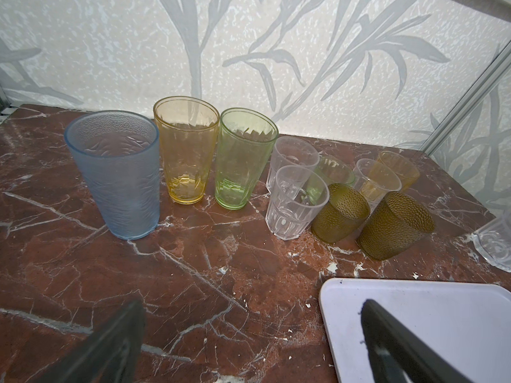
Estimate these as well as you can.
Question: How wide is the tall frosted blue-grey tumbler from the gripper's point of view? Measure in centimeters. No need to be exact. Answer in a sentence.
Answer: The true width of the tall frosted blue-grey tumbler is 8 cm.

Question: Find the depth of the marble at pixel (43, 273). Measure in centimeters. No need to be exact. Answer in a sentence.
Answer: Looking through the camera, the marble at pixel (43, 273) is about 25 cm away.

